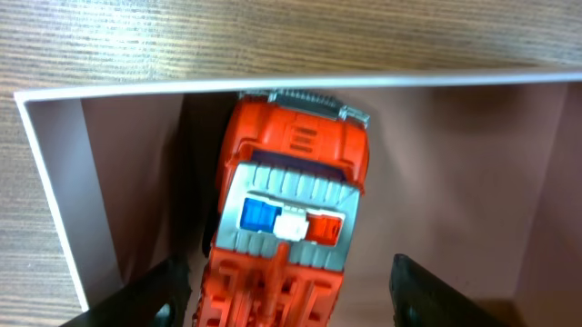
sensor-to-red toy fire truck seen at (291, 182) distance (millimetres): 83
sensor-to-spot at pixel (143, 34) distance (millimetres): 135
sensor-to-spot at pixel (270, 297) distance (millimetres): 87
